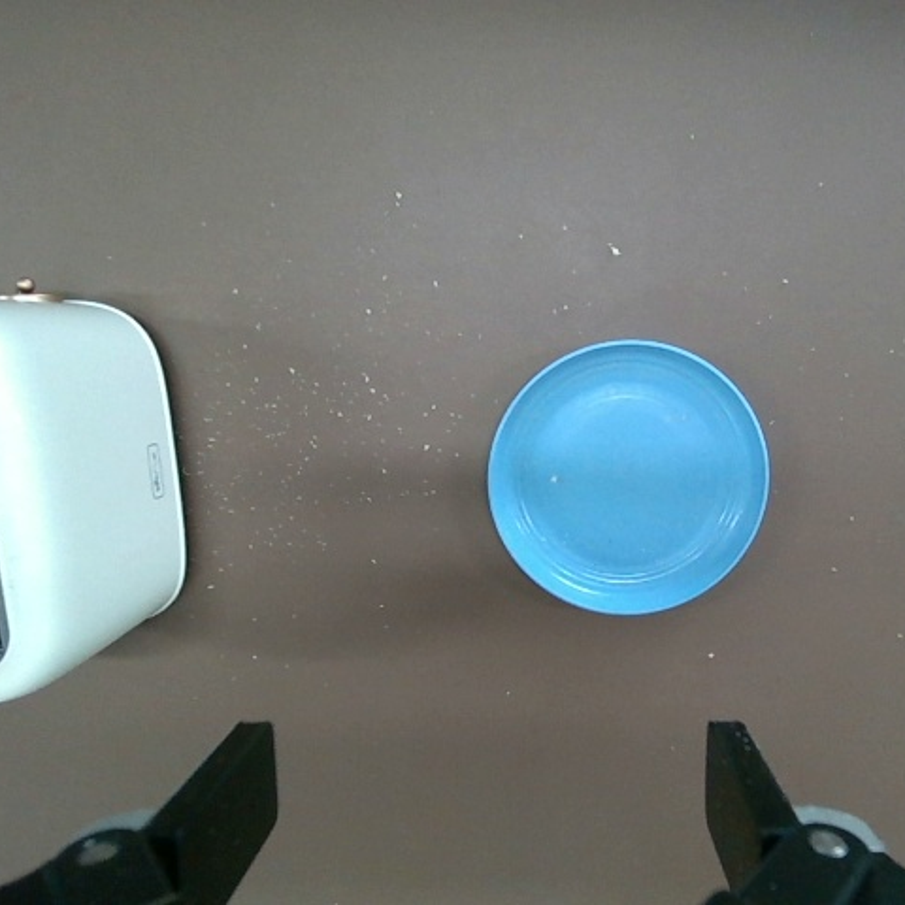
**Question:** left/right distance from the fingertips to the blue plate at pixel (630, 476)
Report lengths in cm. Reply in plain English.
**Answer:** The horizontal offset in the image from the tool tip to the blue plate at pixel (630, 476) is 7.5 centimeters to the right.

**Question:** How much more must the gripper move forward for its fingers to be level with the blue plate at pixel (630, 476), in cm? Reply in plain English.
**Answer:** The along-axis distance from the fingertips to the blue plate at pixel (630, 476) works out to 37.1 centimeters.

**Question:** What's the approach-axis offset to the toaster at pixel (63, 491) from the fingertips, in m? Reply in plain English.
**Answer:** Counting only the direction the gripper points, the toaster at pixel (63, 491) is ahead of the jaw tips by 0.237 meters.

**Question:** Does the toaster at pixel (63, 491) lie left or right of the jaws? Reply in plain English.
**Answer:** To line up with the toaster at pixel (63, 491), the gripper must shift left.

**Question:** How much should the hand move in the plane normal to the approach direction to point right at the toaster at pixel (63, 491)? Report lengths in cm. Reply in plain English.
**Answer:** The alignment correction needed for the toaster at pixel (63, 491) in the gripper's own frame is 25.2 centimeters to the left and 2.5 centimeters up.

